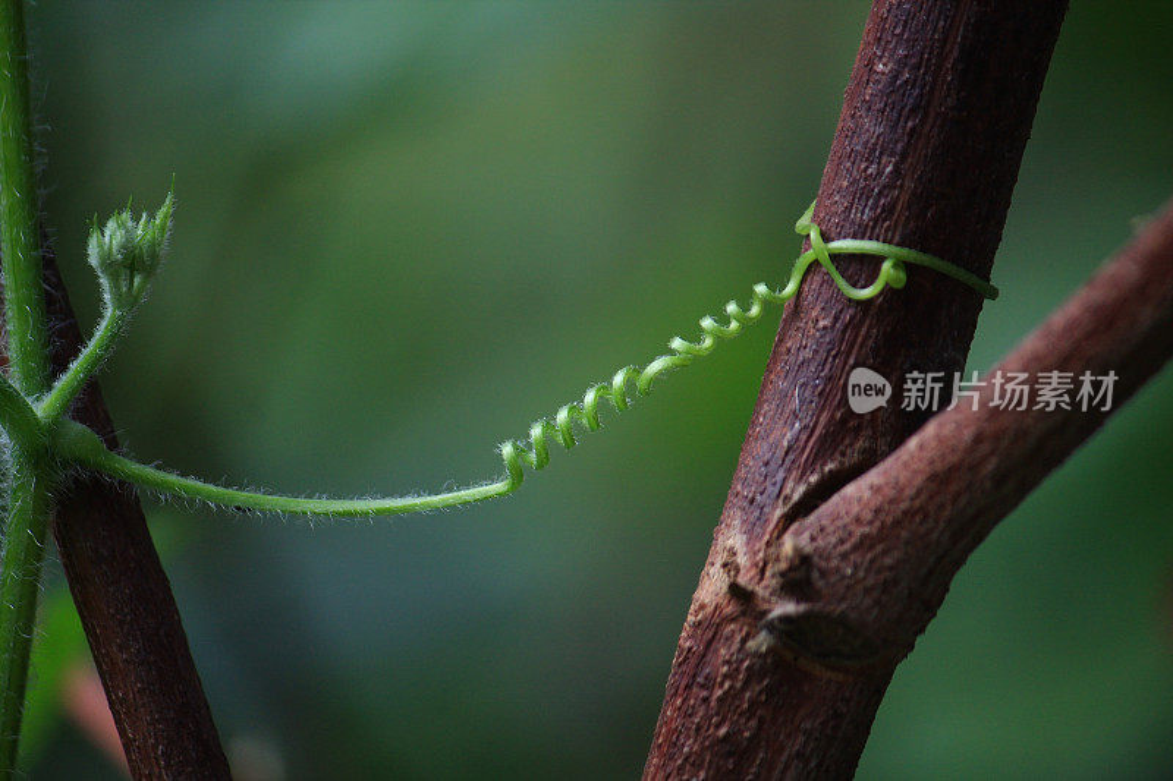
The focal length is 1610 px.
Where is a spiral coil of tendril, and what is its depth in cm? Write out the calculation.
Pixel: (568, 416)
Edges: (62, 453), (978, 277)
Apparent span = sqrt((978 - 62)^2 + (453 - 277)^2) = 933 px
True span ≈ 9.5 cm
Depth = focal length * true span / apparent span = 1610 * 9.5 / 933 = 16.4 cm
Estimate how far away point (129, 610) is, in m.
0.169
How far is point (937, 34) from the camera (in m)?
0.147
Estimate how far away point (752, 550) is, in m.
0.150
